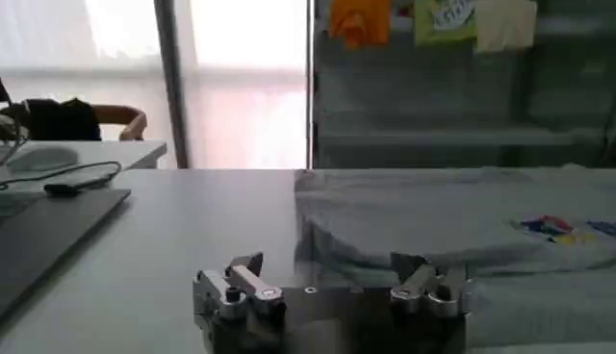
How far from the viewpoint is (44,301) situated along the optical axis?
0.254 metres

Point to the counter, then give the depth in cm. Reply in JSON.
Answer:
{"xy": [192, 221], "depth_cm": 38.0}

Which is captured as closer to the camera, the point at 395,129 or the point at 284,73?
the point at 395,129

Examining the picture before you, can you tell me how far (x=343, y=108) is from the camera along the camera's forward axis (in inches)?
55.81

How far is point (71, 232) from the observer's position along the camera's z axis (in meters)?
0.329

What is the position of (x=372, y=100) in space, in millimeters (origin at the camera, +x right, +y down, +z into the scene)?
(279, -357, 1409)

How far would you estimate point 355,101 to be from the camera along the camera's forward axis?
4.622 ft

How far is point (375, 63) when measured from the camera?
135.2 cm

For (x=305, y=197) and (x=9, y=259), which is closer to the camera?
(x=9, y=259)

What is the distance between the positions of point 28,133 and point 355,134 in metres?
1.317

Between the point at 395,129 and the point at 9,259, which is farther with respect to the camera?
the point at 395,129

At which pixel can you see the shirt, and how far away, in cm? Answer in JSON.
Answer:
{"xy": [452, 215], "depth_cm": 39.6}

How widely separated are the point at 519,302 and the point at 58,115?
5.623 feet

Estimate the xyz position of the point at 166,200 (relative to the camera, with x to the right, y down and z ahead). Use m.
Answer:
(-0.197, 0.027, 0.435)

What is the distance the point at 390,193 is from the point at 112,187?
1.365 ft

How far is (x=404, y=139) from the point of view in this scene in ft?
3.544

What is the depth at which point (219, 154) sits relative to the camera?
1.725m

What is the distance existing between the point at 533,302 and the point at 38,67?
214.2cm

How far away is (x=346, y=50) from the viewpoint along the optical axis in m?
1.330
